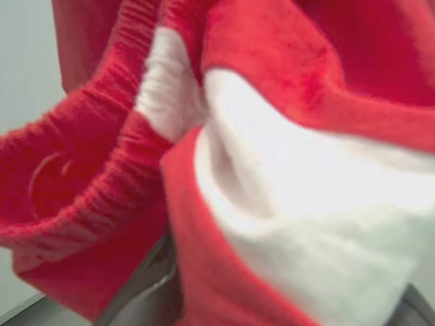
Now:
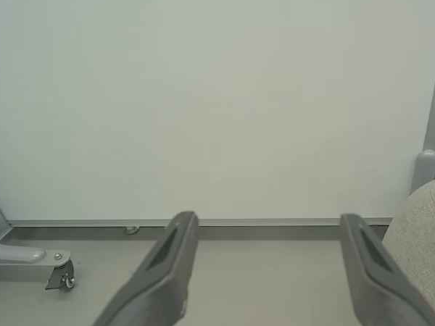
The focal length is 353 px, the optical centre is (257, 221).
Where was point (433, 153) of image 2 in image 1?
out of view
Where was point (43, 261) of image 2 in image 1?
hidden
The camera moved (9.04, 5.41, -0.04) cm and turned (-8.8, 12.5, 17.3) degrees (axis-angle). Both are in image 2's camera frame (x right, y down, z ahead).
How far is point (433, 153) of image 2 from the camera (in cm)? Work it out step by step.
In image 1: out of view, so can't triangulate
Depth by eye ≈ 66.4 cm
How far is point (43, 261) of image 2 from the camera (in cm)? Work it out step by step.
In image 1: hidden, so can't triangulate
Depth by eye ≈ 77.4 cm
